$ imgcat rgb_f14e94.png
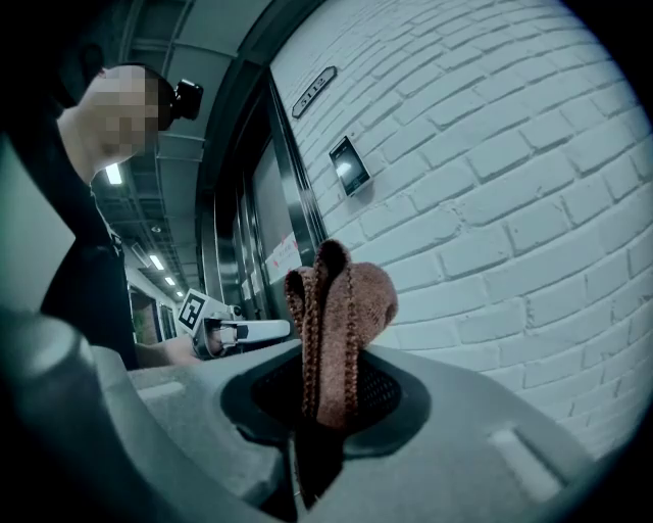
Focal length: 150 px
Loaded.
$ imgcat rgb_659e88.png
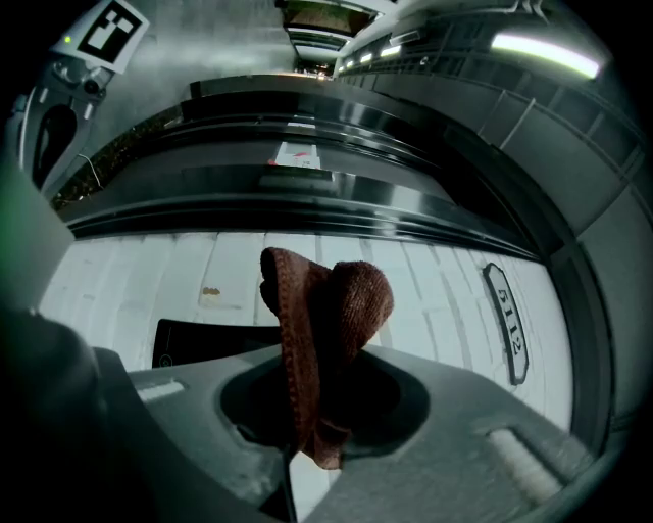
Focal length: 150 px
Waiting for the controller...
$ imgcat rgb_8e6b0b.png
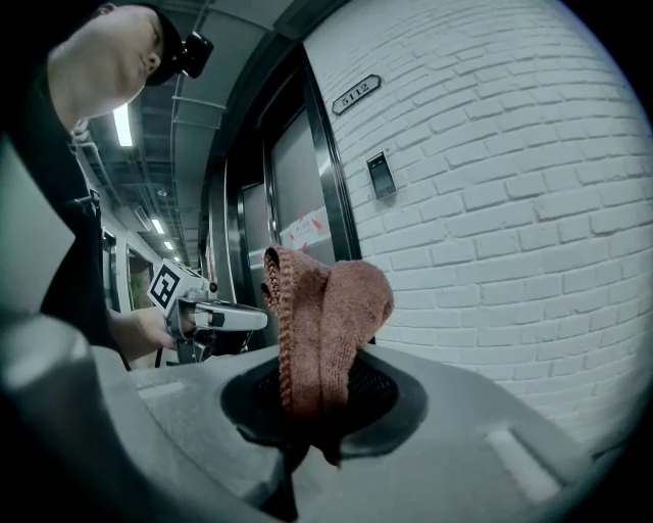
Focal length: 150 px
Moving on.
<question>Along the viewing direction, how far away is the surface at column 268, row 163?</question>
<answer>The surface at column 268, row 163 is at a depth of 138.4 cm.</answer>
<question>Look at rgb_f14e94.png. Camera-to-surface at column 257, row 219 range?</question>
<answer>The range from the camera to the surface at column 257, row 219 is 132.1 cm.</answer>
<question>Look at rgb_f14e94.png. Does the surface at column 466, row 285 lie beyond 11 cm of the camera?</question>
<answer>yes</answer>
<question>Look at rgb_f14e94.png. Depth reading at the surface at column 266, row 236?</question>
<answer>The surface at column 266, row 236 sits 118.0 cm from the camera.</answer>
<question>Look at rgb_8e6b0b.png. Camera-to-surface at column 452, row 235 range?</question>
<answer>Along the camera's viewing axis, the surface at column 452, row 235 is 35.3 cm out.</answer>
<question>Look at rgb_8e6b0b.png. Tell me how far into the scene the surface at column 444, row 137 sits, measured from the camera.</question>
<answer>The z-distance from the camera to the surface at column 444, row 137 is 31.6 cm.</answer>
